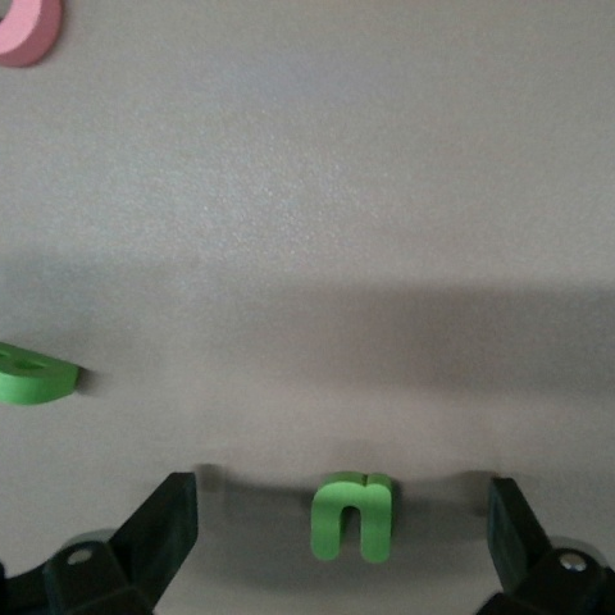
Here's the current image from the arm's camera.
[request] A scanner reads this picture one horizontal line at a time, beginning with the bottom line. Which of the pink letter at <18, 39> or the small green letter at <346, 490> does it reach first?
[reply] the small green letter
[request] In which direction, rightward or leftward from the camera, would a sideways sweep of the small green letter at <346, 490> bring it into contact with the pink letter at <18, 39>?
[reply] leftward
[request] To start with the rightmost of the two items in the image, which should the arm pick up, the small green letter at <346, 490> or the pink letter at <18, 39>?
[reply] the small green letter
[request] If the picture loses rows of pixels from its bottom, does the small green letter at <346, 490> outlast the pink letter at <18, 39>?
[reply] no
